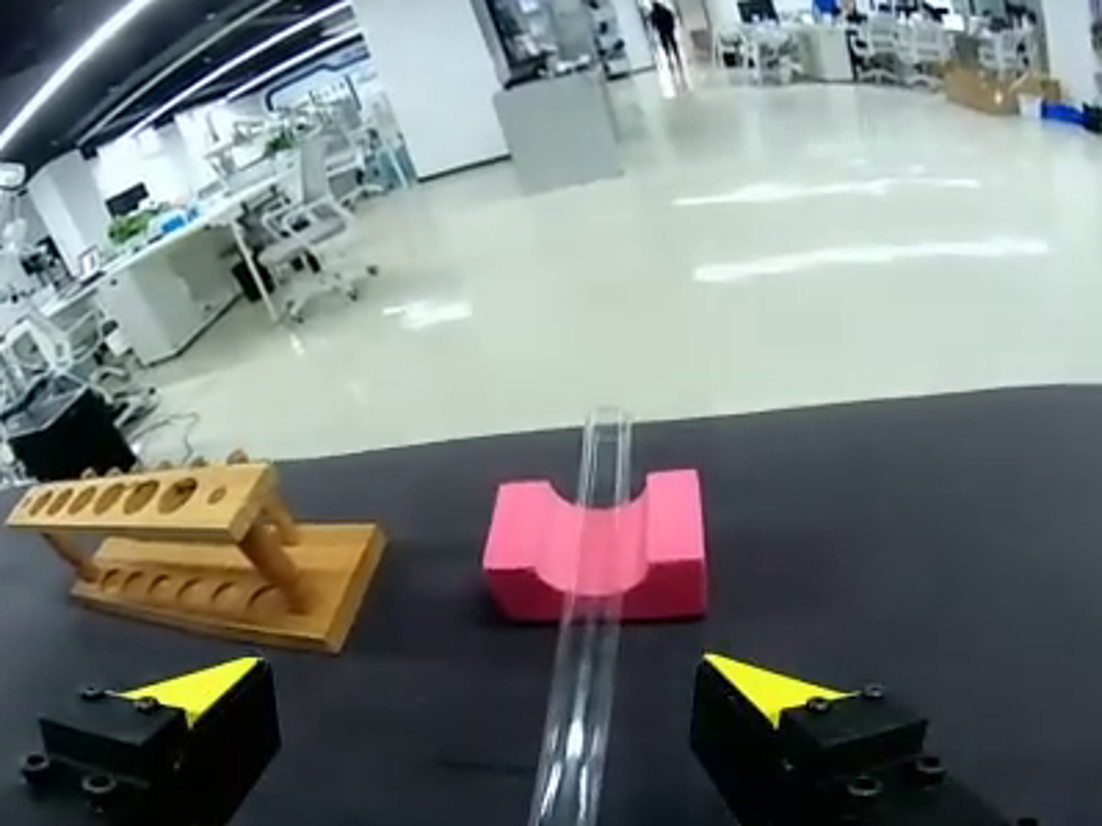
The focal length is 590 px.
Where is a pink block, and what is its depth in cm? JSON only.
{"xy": [650, 548], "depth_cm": 19.2}
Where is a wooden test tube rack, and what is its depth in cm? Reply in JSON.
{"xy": [269, 575], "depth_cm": 23.2}
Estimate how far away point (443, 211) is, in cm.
396.7
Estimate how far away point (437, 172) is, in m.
4.682
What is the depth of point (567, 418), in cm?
169.7
